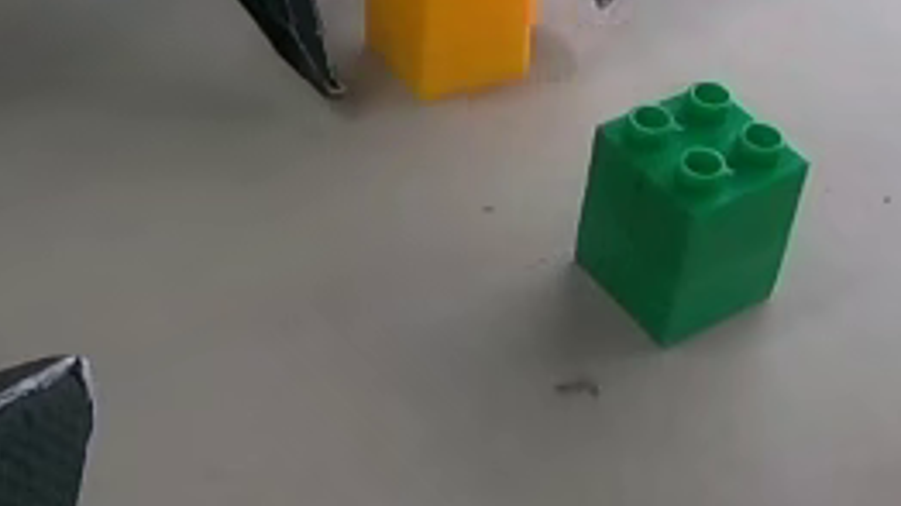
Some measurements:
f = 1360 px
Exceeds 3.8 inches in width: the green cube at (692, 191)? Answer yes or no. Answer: no
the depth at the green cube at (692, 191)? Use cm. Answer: 26 centimeters.
